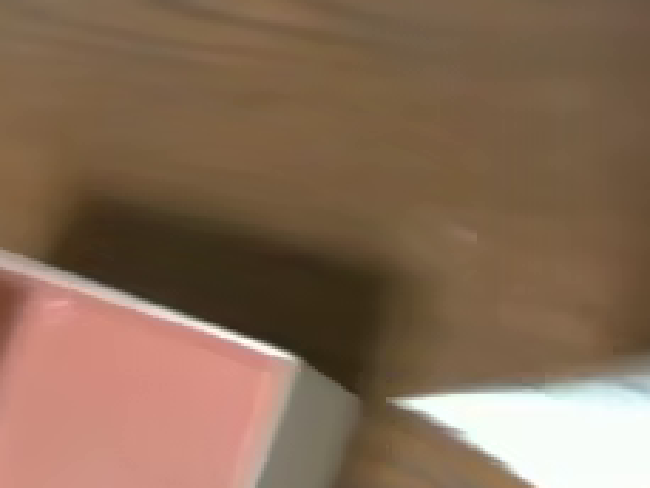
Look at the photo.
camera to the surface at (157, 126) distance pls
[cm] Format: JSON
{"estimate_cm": 47.8}
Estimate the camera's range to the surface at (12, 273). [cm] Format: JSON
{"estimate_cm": 39.4}
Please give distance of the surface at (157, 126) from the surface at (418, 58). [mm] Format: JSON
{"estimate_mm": 134}
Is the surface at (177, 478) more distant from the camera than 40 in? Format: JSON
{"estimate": false}
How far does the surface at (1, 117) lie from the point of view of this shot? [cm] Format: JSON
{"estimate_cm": 51.2}
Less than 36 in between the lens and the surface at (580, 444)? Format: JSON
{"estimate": true}
